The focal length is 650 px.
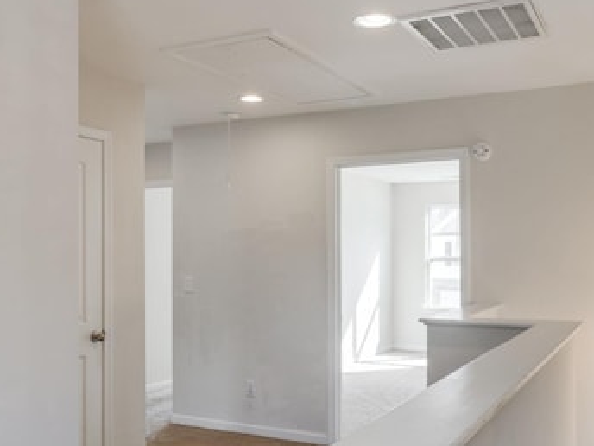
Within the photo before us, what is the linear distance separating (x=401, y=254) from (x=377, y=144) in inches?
197

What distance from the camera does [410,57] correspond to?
11.1ft

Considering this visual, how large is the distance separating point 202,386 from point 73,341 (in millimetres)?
2962

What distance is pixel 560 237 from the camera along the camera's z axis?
387 centimetres

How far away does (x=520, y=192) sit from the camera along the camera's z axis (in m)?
4.00

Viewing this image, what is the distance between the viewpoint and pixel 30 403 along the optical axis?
1915 mm

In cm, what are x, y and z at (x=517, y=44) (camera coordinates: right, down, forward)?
(106, -85, 314)

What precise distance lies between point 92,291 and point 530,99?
2.83 m

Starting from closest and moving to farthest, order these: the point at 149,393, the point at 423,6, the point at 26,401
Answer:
the point at 26,401, the point at 423,6, the point at 149,393

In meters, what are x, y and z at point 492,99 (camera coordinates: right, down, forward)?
(1.24, -0.77, 4.11)

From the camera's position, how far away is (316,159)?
184 inches

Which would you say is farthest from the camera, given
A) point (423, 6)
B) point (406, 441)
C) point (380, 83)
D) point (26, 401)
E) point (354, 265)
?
point (354, 265)

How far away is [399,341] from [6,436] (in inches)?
308

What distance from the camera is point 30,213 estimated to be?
1.96 m

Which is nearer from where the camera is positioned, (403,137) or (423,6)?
(423,6)

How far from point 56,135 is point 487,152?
9.23ft

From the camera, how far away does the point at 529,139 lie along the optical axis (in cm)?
400

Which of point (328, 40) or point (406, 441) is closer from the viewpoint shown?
point (406, 441)

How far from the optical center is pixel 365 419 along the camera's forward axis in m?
5.38

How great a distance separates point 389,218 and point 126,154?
6010 mm

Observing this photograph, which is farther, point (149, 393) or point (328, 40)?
point (149, 393)

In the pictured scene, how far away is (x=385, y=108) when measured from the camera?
4456 mm

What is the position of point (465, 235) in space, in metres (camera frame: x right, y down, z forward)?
(1.09, 0.09, 4.14)
